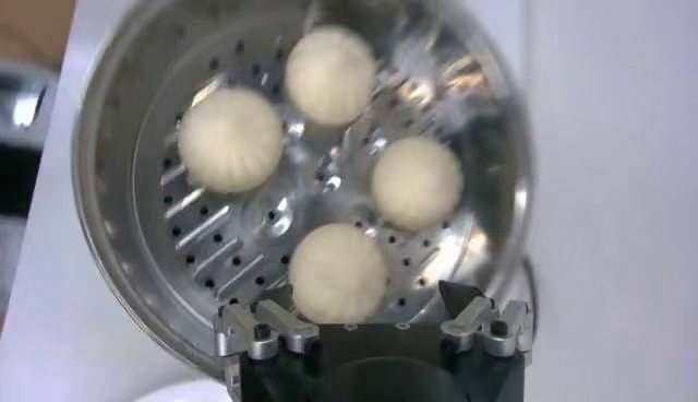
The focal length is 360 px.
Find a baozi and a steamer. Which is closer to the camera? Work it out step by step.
Baozi: pixel (230, 138), depth: about 24.5 cm
Steamer: pixel (104, 219), depth: about 20.3 cm
Compare the depths: 20.3 < 24.5
Closer: steamer
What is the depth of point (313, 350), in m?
0.148
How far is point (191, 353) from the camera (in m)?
0.209
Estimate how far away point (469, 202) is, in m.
0.281
